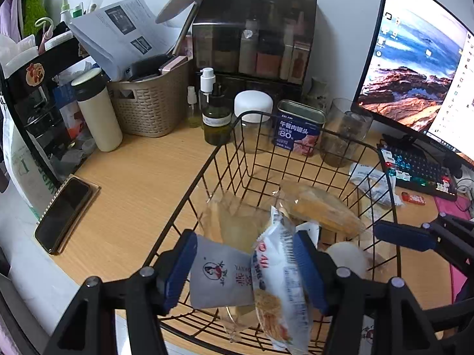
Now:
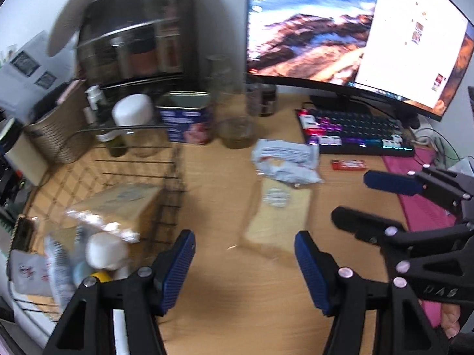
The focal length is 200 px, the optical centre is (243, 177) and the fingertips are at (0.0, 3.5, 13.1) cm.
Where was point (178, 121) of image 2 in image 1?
[294, 128]
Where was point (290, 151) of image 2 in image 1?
[379, 178]
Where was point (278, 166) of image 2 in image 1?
[376, 187]
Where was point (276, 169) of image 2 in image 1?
[375, 189]
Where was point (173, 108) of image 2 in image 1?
[294, 116]
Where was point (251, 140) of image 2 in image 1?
[347, 162]
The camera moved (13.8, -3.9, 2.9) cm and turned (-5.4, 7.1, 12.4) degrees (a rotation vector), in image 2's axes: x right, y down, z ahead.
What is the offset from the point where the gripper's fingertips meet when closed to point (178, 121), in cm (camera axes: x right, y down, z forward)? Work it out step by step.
Same point in image 1: (294, 128)
Lens distortion: too large to triangulate
Estimated depth: about 32.4 cm
Right of the camera: about -11.3 cm
Down from the camera: about -9.7 cm
From the fingertips = (right, down, depth) - fingertips = (-11.3, -9.7, 32.4) - (0.0, 3.5, 13.1) = (-11.3, -13.2, 19.3) cm
Between the fingers? no
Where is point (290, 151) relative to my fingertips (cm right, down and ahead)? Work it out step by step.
Same point in image 1: (379, 178)
Lens distortion: too large to triangulate
Estimated depth: about 32.6 cm
Right of the camera: about 7.8 cm
Down from the camera: about -4.3 cm
From the fingertips = (right, down, depth) - fingertips = (7.8, -4.3, 32.6) - (0.0, 3.5, 13.1) = (7.8, -7.8, 19.5) cm
Between the fingers? no
